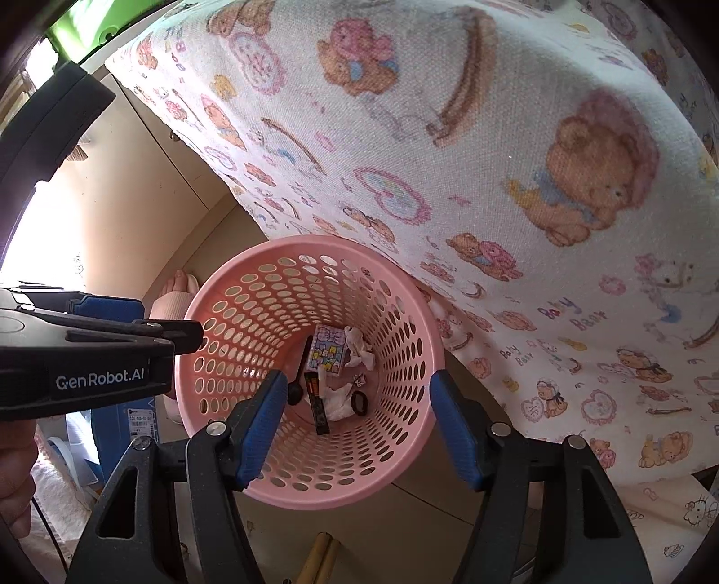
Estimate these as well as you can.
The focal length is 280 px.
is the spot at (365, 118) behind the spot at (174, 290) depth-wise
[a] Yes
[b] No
[b] No

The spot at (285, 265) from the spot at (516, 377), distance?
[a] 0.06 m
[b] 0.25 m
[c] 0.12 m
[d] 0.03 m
[b] 0.25 m

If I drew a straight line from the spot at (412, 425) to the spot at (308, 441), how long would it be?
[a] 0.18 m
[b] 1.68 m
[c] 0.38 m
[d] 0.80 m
[a] 0.18 m

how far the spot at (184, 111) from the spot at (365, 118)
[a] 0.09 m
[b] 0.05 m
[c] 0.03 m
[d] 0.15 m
[d] 0.15 m

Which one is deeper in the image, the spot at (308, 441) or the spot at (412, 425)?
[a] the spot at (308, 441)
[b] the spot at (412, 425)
[a] the spot at (308, 441)

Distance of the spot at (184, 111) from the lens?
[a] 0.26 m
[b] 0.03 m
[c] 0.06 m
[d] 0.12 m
[d] 0.12 m

